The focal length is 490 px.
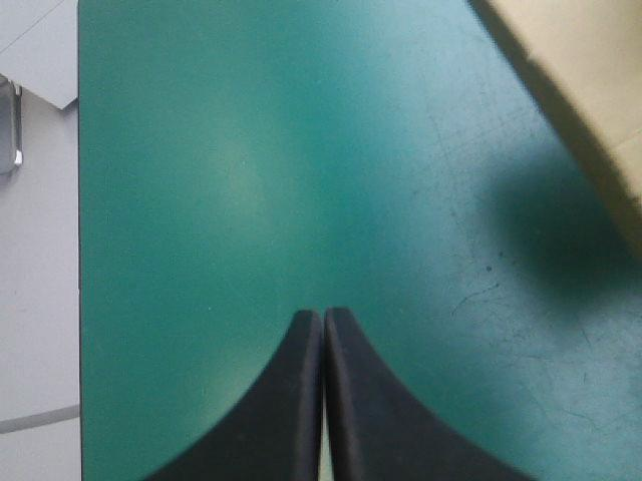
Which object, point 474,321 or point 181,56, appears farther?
point 181,56

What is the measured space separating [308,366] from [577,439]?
30.1cm

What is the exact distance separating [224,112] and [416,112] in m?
0.182

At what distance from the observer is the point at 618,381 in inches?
12.42

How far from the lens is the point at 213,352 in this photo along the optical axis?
1.334 feet

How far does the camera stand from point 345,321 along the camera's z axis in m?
0.108

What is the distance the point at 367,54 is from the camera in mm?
441

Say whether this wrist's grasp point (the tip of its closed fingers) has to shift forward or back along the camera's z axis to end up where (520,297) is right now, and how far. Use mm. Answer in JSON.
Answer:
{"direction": "forward", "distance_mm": 227}

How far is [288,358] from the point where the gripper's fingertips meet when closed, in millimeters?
29

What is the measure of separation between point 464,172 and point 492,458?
0.341 metres

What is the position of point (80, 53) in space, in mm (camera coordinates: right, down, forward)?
(-262, -181, 557)

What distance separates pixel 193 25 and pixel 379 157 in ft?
0.845

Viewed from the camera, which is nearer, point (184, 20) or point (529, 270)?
point (529, 270)

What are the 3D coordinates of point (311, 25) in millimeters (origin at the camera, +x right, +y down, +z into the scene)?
(-5, -180, 470)

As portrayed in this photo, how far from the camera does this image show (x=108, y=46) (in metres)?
0.546

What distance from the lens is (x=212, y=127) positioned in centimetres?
47.1

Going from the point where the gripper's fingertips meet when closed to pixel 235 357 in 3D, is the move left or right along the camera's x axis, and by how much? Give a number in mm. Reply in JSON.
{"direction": "left", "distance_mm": 67}

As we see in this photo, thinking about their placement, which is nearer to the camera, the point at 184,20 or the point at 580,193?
the point at 580,193

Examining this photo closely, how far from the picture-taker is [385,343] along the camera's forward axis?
0.367 meters

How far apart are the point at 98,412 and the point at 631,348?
1.333 ft

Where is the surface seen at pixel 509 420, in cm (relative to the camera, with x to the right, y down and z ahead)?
(12.6, 13.4, 32.8)

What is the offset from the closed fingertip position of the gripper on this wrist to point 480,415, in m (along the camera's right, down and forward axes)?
(0.108, 0.102, 0.214)

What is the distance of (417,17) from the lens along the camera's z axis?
0.437 metres

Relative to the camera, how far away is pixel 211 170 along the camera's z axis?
0.457 m

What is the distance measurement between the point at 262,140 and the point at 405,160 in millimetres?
133
